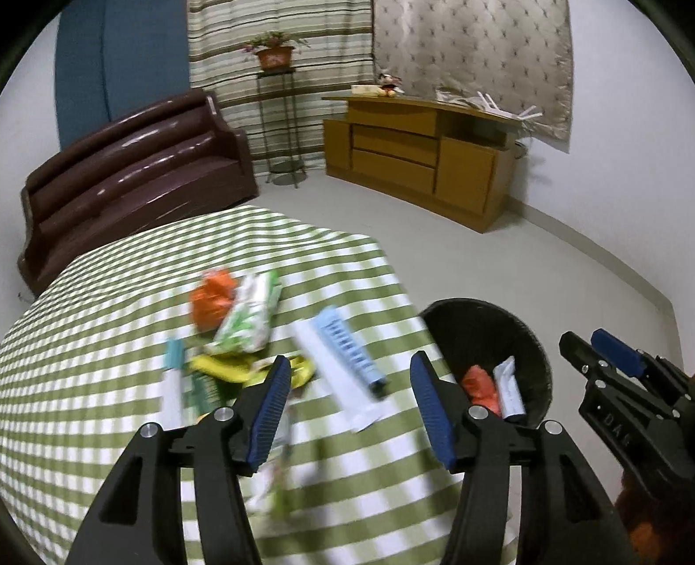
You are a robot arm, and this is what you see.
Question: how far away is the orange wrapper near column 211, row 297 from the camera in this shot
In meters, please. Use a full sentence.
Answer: The orange wrapper near column 211, row 297 appears at a camera distance of 0.197 meters.

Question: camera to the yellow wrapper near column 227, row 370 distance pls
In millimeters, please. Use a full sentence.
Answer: The yellow wrapper near column 227, row 370 sits 157 millimeters from the camera.

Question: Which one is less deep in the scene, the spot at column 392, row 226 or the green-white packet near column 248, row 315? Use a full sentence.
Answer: The nearer to the camera, of the spot at column 392, row 226 and the green-white packet near column 248, row 315, is the green-white packet near column 248, row 315.

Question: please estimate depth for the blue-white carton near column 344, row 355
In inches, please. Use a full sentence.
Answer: The distance between the lens and the blue-white carton near column 344, row 355 is 6.8 inches.

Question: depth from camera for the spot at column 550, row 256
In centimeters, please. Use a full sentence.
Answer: Seen from the camera, the spot at column 550, row 256 lies at a depth of 122.7 centimeters.

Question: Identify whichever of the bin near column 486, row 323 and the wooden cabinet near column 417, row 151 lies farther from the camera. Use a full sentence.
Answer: Of the bin near column 486, row 323 and the wooden cabinet near column 417, row 151, the more distant from the viewpoint is the wooden cabinet.

